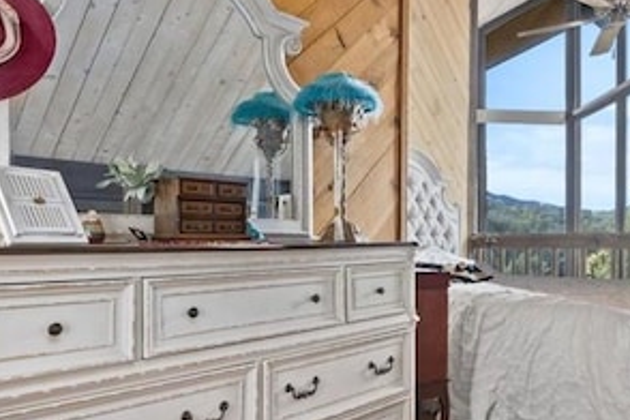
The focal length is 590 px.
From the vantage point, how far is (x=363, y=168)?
9.46 feet

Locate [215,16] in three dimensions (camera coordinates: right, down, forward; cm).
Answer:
(-34, -72, 235)

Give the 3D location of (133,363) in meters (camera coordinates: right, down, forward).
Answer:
(-0.42, 0.38, 1.56)

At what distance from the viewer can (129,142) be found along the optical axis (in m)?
2.14

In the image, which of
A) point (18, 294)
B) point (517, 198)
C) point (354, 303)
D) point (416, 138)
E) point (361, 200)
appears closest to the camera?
point (18, 294)

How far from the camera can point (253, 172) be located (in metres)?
2.46

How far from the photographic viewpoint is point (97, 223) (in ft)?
6.63

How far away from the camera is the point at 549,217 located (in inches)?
224

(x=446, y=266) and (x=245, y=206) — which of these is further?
(x=446, y=266)

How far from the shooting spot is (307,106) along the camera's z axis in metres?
2.46

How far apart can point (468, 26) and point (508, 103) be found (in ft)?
3.57

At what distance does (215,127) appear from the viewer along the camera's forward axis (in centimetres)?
236

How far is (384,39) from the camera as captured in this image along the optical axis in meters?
2.96

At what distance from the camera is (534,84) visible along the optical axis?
19.9 ft

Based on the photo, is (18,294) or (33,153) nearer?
(18,294)

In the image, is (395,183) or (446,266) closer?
(395,183)

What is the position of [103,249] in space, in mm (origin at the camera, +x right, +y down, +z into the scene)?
(-471, 95, 1516)

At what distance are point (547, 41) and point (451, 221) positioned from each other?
2568 mm

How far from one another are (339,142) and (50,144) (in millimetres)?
1017

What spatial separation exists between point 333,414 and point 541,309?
1.38 meters

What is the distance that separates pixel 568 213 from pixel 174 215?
466cm

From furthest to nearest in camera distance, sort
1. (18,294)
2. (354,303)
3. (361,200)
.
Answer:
(361,200)
(354,303)
(18,294)

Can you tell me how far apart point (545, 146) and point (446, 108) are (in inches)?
57.9
